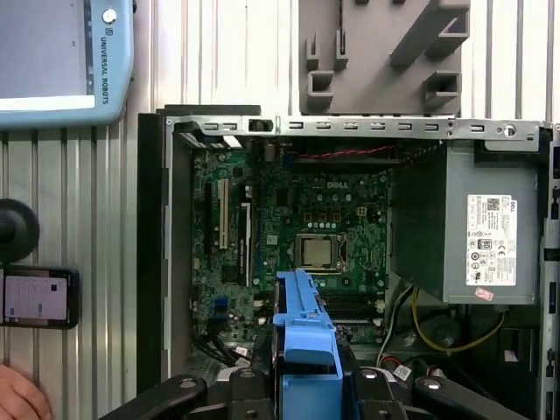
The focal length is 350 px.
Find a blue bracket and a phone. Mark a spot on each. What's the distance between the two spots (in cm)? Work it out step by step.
Blue bracket: at (311, 395), depth ≈ 11.9 cm
Phone: at (39, 295), depth ≈ 44.5 cm
Offset in the image plane ≈ 32.6 cm
Depth offset = 44.5 - 11.9 = 32.6 cm
Distance = sqrt(offset in the image plane^2 + depth offset^2) = sqrt(32.6^2 + 32.6^2) = 46.1 cm
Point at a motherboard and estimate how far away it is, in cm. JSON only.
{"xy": [269, 218], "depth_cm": 43.6}
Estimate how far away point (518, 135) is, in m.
0.278
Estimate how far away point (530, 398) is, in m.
0.300
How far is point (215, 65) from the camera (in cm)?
44.9
